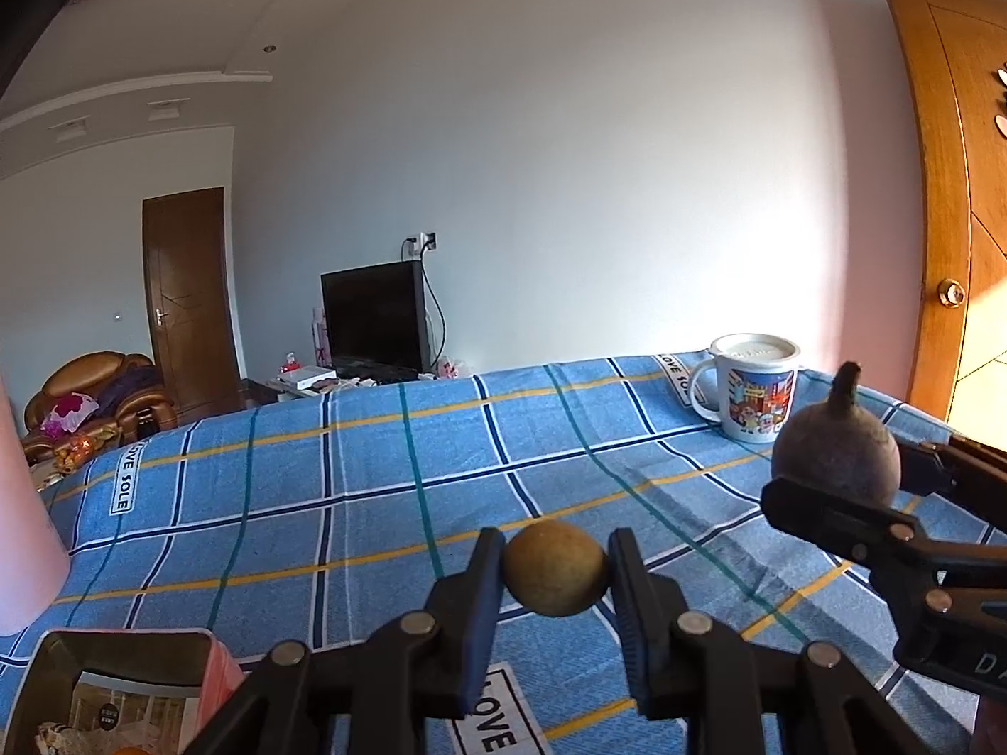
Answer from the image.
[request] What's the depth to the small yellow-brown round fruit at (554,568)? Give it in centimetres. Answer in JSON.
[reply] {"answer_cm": 10.3}
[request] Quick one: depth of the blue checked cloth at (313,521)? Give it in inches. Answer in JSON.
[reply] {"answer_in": 11.5}
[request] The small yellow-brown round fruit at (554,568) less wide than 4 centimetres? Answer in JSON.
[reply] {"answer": true}
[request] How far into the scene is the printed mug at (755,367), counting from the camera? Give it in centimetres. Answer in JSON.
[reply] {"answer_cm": 37.5}
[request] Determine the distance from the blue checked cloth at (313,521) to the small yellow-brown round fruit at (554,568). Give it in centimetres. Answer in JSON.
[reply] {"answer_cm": 26.8}
